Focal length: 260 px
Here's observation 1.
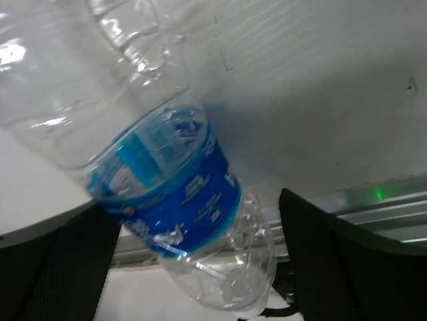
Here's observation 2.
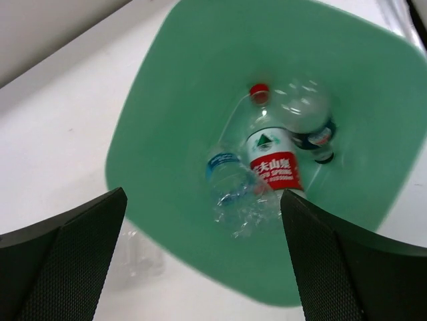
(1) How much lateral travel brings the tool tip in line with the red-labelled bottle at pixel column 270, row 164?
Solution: Right 0.076 m
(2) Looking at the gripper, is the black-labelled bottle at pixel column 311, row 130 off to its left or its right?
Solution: Right
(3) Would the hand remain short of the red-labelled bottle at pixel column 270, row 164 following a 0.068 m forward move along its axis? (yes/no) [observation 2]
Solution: Yes
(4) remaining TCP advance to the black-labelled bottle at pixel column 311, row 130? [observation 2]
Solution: Approximately 0.147 m
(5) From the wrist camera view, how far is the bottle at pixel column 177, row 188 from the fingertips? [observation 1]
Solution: Approximately 0.055 m
